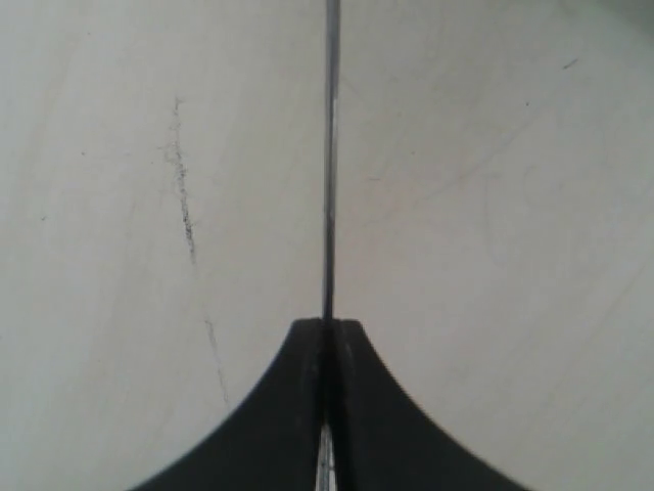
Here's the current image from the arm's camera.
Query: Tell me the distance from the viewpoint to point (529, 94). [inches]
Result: 6 in
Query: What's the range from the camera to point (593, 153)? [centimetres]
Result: 16 cm
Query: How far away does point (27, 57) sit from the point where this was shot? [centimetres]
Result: 19 cm
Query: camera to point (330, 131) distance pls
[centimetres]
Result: 18 cm
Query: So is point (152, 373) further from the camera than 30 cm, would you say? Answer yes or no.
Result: no
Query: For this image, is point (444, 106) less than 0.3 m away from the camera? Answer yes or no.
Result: yes
